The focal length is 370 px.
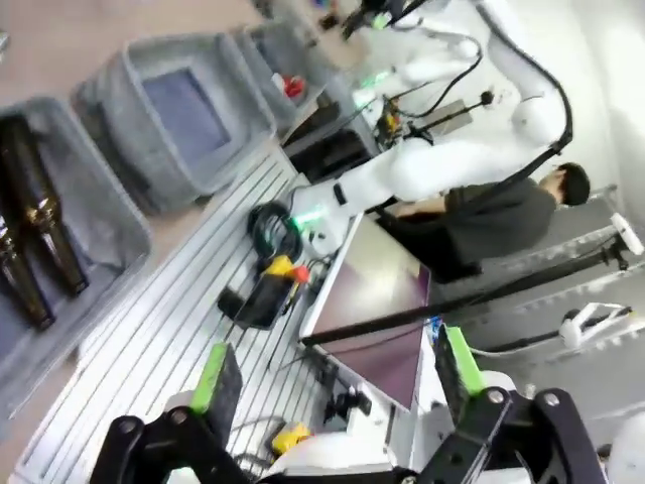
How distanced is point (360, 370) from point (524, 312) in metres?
2.427

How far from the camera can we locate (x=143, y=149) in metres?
0.378

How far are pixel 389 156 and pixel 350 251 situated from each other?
32.6 centimetres

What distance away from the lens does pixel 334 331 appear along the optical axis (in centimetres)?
70.3

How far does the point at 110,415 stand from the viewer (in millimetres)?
421

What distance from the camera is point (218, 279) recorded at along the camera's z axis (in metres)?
0.701

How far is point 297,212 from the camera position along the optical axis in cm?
96.1

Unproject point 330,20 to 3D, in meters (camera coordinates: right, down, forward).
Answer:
(0.040, -1.244, 1.741)

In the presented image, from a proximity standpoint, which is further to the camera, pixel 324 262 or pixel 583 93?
pixel 583 93

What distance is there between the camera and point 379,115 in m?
1.939

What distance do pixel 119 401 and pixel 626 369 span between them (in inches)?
106.21

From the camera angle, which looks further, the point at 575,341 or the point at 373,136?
the point at 373,136

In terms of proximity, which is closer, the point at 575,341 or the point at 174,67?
the point at 174,67

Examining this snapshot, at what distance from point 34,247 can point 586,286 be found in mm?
3315

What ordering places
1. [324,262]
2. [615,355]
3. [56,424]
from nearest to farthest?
[56,424] < [324,262] < [615,355]

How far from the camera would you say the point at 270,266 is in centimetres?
79.3

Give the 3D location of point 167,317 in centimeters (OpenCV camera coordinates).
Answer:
(-26.2, 11.7, 57.3)

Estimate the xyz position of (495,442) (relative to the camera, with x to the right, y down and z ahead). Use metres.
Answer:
(0.049, 0.055, 0.085)

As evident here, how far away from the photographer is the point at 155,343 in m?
0.536

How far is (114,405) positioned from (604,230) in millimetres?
3745

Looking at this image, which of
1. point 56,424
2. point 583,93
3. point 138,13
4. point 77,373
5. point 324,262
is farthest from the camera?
point 583,93

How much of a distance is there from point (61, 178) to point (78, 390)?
0.283 m

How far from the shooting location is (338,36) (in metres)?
1.942
